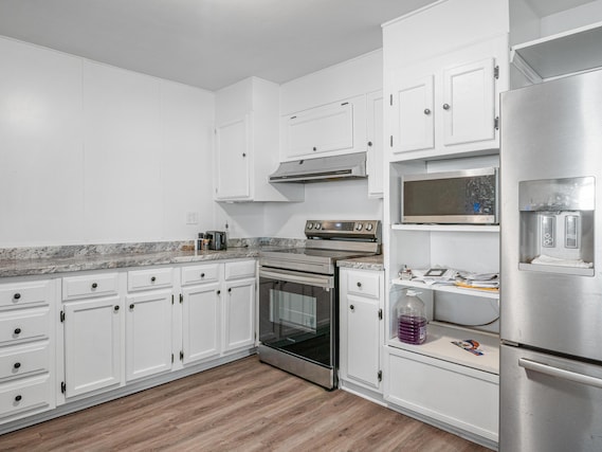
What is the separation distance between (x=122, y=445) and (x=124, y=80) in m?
2.76

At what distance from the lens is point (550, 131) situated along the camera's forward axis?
1589 millimetres

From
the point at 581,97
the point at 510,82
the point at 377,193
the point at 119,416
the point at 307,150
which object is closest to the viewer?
the point at 581,97

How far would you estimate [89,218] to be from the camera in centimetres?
309

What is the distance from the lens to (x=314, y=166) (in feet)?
10.9

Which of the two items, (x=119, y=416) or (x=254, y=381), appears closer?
(x=119, y=416)

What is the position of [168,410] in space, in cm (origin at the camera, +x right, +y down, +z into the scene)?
(-87, 121, 256)

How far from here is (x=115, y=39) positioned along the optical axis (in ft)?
9.03

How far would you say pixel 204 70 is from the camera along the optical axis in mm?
3352

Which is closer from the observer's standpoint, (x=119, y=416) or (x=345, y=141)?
(x=119, y=416)

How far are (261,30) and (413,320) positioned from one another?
2156 millimetres

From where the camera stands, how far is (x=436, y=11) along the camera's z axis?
2339mm

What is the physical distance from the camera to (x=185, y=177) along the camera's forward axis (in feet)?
12.2

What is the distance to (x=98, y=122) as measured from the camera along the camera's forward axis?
3.15 m

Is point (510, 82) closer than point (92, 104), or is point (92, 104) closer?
point (510, 82)

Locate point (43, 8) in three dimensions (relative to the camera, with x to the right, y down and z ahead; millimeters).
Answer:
(-1556, -1312, 2325)

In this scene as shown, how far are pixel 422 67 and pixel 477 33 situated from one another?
334 millimetres

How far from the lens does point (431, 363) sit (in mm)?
2332

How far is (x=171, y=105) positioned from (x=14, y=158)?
4.50 ft

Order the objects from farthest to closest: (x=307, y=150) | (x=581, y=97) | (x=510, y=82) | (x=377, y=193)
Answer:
(x=307, y=150) > (x=377, y=193) > (x=510, y=82) > (x=581, y=97)

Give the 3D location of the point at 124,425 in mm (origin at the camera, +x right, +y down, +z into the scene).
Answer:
(-1082, 1217, 2369)

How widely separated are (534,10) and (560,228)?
1.44 m

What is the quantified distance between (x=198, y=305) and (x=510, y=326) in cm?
222
